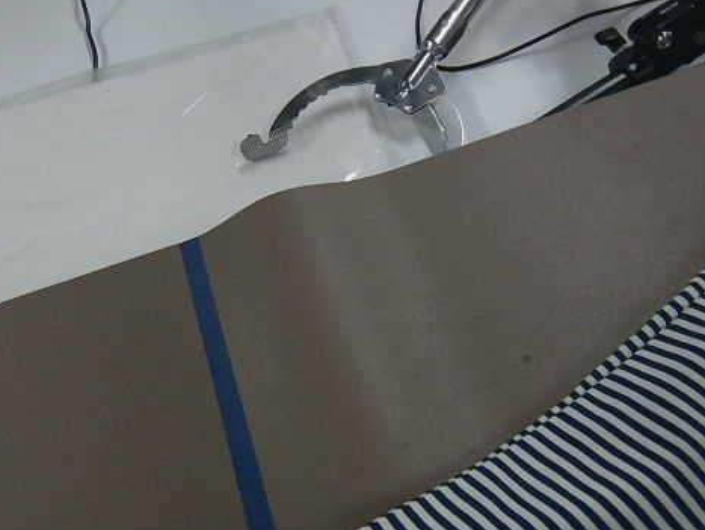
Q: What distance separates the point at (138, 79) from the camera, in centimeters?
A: 57.0 cm
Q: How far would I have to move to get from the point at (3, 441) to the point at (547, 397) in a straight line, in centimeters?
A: 22.8 cm
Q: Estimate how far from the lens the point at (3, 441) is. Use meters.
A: 0.293 m
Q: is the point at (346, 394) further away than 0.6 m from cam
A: nope
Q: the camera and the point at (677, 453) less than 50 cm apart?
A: yep
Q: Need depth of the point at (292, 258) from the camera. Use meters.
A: 0.325 m
